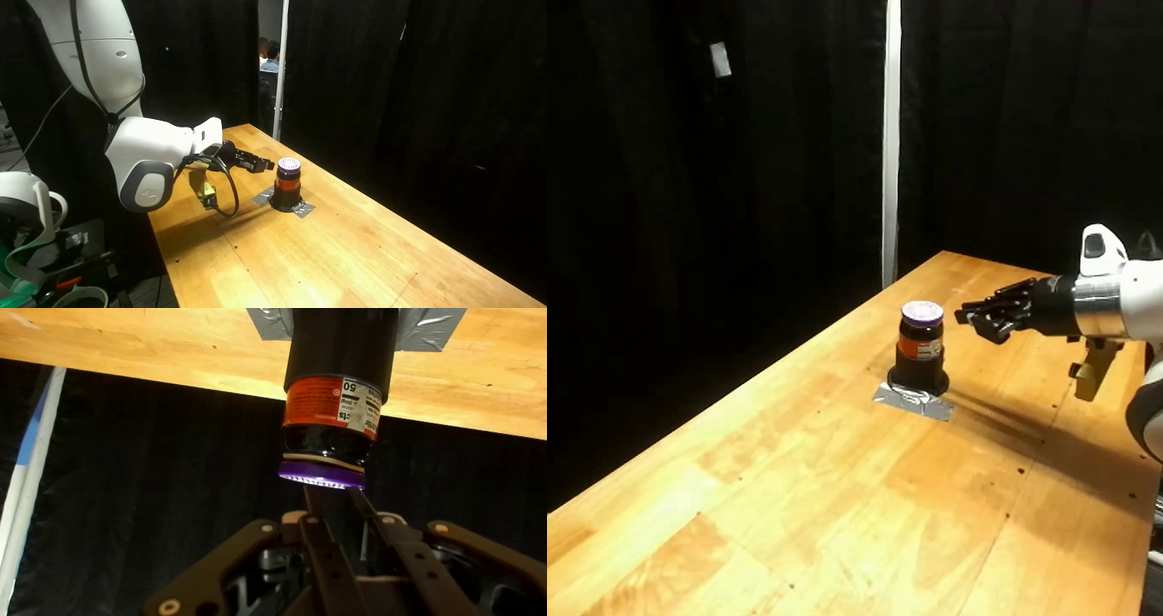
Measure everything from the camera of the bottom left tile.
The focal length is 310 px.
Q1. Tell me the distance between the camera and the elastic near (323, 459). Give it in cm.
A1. Approximately 21cm.

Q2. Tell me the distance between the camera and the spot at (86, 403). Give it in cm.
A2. Approximately 75cm.

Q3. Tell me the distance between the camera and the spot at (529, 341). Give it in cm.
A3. Approximately 25cm.

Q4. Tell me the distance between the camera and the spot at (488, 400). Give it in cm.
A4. Approximately 37cm.

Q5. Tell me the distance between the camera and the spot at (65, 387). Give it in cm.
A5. Approximately 75cm.

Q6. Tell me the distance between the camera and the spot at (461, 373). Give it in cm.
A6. Approximately 32cm.

